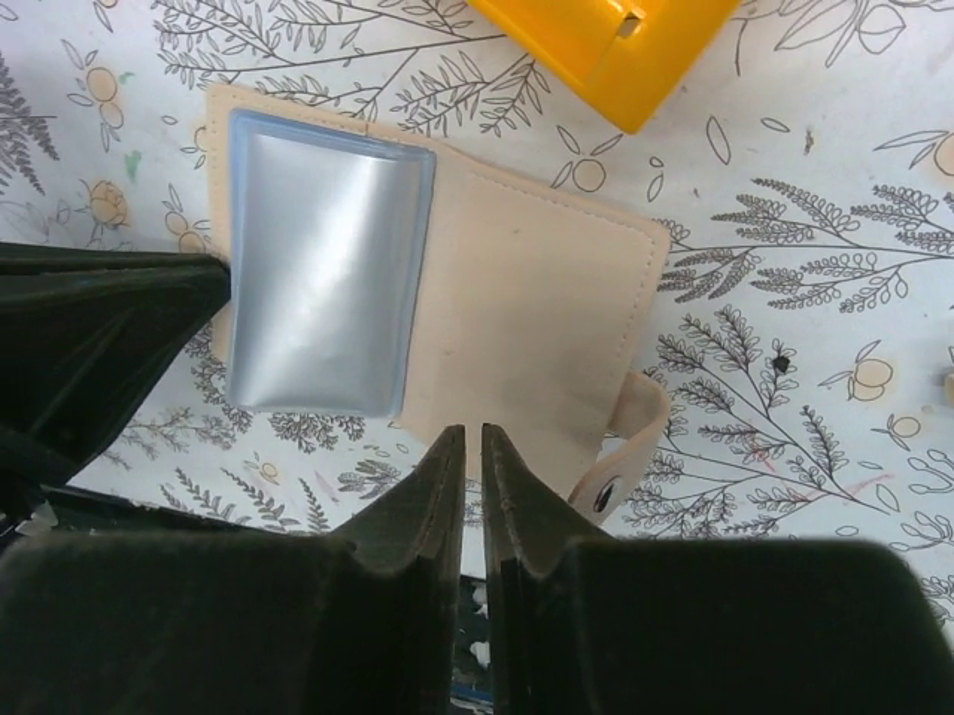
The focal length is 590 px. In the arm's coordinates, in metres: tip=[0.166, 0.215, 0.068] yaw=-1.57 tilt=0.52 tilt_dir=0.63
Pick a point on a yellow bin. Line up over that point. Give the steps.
Yellow bin: pixel (620, 52)
Where the gripper would land: (520, 363)
Error right in the image ≈ 0.027 m
Error up in the image ≈ 0.088 m
Image right, in the arm's axes = (cos(yaw), sin(yaw)) = (cos(-1.57), sin(-1.57)) = (0.001, -1.000)
Image up, in the arm's axes = (-sin(yaw), cos(yaw)) = (1.000, 0.001)
Move = error right × image right + error up × image up = 0.027 × (0.001, -1.000) + 0.088 × (1.000, 0.001) = (0.088, -0.027) m
Target = tip + move = (0.166, 0.215) + (0.088, -0.027) = (0.254, 0.188) m
Distance to move = √(0.088² + (-0.027)²) = 0.092 m
Already lined up (within 0.02 m)? 0.092 ≥ 0.02, so no
